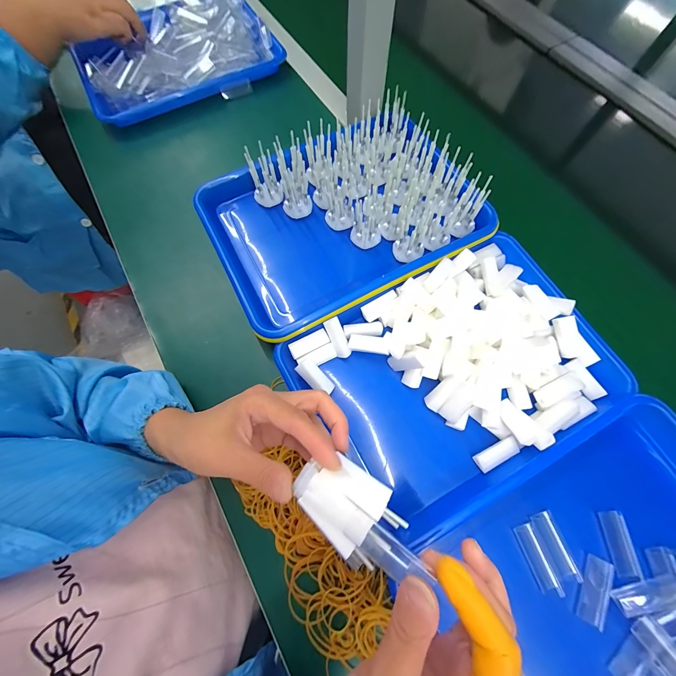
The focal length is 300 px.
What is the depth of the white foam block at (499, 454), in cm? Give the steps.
Endpoints: (477, 466), (517, 442)
Physical size ≈ 4.8 cm
Size in the image = √((517 - 477)² + (466 - 442)²) = 47 px
Distance = focal length · physical size / size in the image = 300 · 4.8 / 47 = 30.6 cm
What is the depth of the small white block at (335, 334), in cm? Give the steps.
Endpoints: (329, 319), (347, 357)
Physical size ≈ 4.8 cm
Size in the image = √((347 - 329)² + (357 - 319)²) = 42 px
Distance = focal length · physical size / size in the image = 300 · 4.8 / 42 = 34.3 cm
